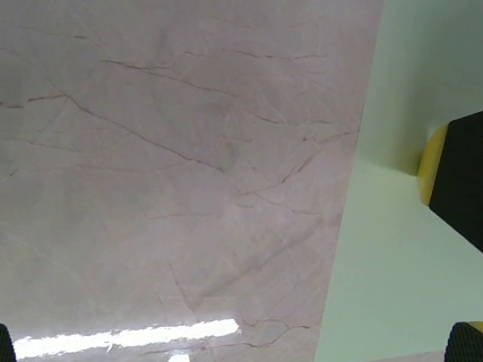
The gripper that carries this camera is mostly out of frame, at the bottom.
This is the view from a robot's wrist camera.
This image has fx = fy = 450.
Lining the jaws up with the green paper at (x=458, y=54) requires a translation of 115 millimetres to the right and 32 millimetres up.
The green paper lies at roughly 218 millimetres from the camera.
